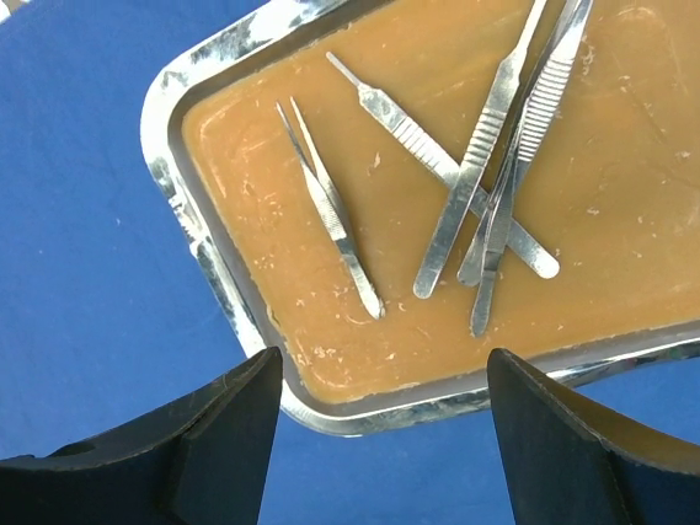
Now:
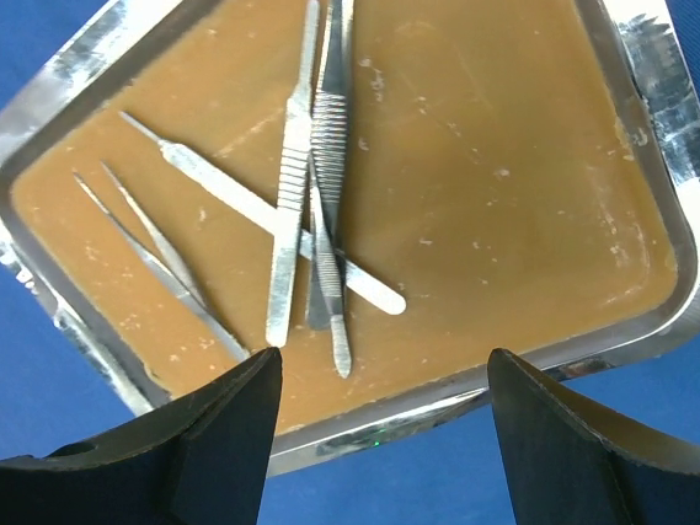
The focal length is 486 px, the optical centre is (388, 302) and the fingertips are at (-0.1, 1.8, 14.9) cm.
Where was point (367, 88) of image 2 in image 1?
[577, 61]
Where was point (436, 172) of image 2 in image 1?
[620, 147]
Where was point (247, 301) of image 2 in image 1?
[396, 252]
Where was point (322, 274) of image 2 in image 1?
[489, 230]
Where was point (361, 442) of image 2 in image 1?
[480, 402]
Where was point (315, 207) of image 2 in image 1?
[506, 165]
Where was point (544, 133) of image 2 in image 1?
out of view
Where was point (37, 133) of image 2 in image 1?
[239, 62]
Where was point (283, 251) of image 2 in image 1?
[455, 204]
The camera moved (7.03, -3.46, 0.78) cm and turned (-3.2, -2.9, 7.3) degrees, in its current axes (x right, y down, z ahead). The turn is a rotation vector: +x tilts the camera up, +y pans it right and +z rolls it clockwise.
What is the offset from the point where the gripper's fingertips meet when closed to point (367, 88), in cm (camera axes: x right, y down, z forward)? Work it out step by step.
Same point in image 1: (577, 61)
Lens distortion: small
Without the rotation = (577, 61) rotated by (3.2, 2.9, -7.3) degrees = (576, -4)
Shift in x = 576 - 367 = 209 px
Pixels from centre = 576 - 388 = 188 px
Depth = (focal length × move right - pixels from centre × move ahead) / shift = (486 × 7.03 - 188 × 0.78) / 209 = (3416.58 - 146.64) / 209 = 3269.94 / 209 = 15.6 cm
Right of the camera = (x - centre x) × depth / focal length = (367 - 388) × 15.6 / 486 = -0.7 cm
Down from the camera = (y - centre y) × depth / focal length = (88 - 302) × 15.6 / 486 = -6.9 cm
From the fingertips = (right, down, depth) - fingertips = (-0.7, -6.9, 15.6) - (-0.1, 1.8, 14.9) = (-0.6, -8.7, 0.7) cm
Between the fingers? no
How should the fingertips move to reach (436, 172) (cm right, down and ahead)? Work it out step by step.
Same point in image 1: (620, 147)
Lens distortion: small
Without the rotation = (620, 147) rotated by (3.2, 2.9, -7.3) degrees = (632, 81)
Shift in x = 632 - 436 = 196 px
Pixels from centre = 632 - 388 = 244 px
Depth = (focal length × move right - pixels from centre × move ahead) / shift = (486 × 7.03 - 244 × 0.78) / 196 = (3416.58 - 190.32) / 196 = 3226.26 / 196 = 16.5 cm
Right of the camera = (x - centre x) × depth / focal length = (436 - 388) × 16.5 / 486 = 1.6 cm
Down from the camera = (y - centre y) × depth / focal length = (172 - 302) × 16.5 / 486 = -4.4 cm
From the fingertips = (right, down, depth) - fingertips = (1.6, -4.4, 16.5) - (-0.1, 1.8, 14.9) = (1.7, -6.2, 1.6) cm
Between the fingers? no
